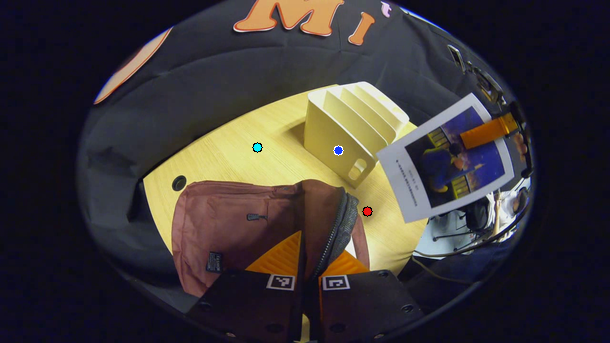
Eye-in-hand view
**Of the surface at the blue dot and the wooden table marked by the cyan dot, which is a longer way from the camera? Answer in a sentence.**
The wooden table marked by the cyan dot is farther.

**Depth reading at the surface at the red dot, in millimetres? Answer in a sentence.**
The depth is 394 mm.

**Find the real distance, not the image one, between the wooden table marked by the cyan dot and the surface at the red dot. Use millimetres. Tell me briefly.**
397 mm or so.

